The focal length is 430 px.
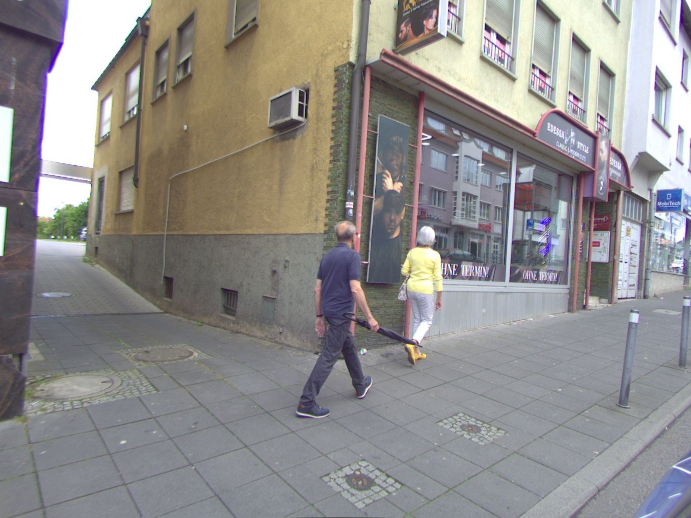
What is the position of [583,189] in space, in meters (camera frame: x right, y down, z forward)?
(5.48, -1.54, 9.91)

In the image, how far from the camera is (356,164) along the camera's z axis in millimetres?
5439

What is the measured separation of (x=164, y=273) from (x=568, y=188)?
9.72 metres

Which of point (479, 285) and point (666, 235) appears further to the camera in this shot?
point (666, 235)

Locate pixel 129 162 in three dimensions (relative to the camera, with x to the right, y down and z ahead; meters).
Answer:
(-6.54, -2.80, 12.87)

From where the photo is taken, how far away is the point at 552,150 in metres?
8.64

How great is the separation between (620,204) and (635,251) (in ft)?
8.27

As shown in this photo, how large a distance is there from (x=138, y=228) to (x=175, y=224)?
2.92 metres

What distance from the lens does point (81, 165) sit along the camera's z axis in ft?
55.7

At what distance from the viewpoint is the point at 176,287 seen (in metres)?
9.38

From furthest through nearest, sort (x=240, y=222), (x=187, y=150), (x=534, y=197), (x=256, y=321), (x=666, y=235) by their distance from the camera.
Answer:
(x=666, y=235), (x=534, y=197), (x=187, y=150), (x=240, y=222), (x=256, y=321)

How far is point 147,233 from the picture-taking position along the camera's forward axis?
11.2m

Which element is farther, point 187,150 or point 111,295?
point 111,295

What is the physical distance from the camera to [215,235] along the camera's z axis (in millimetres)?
7995

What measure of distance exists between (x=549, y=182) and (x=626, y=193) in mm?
3251

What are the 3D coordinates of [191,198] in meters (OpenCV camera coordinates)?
(-3.24, -1.22, 8.97)

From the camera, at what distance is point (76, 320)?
7.73 m

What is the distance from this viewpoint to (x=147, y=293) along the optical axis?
10.8 m

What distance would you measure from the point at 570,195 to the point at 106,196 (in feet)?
47.9

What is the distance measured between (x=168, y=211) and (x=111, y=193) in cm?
591

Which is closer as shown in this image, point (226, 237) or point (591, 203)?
point (226, 237)

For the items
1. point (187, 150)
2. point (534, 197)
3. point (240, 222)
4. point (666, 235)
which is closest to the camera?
point (240, 222)

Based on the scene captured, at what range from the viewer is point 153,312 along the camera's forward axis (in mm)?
9459
